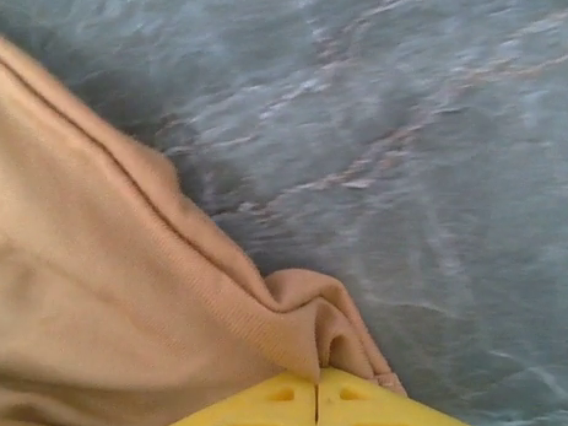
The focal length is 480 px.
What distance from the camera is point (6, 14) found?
3.99 inches

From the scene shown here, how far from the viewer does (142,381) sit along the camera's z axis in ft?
0.31

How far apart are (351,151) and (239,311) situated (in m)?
0.04

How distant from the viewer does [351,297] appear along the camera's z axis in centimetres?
9.1

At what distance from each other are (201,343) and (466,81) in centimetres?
6.8

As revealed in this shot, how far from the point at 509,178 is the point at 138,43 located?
74mm

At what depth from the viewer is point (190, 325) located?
0.09 meters

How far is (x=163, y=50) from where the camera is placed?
0.09m

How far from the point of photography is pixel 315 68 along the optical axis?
0.285ft

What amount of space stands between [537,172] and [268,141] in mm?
49

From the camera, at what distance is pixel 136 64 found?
0.314 feet

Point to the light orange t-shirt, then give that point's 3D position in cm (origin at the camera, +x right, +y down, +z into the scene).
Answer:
(57, 314), at (-4.5, 2.0, 9.9)

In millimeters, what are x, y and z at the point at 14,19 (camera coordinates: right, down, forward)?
(-55, -39, 101)

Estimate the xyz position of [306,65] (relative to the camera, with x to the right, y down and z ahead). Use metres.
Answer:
(0.004, -0.027, 0.087)

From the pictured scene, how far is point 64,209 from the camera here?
0.311 feet
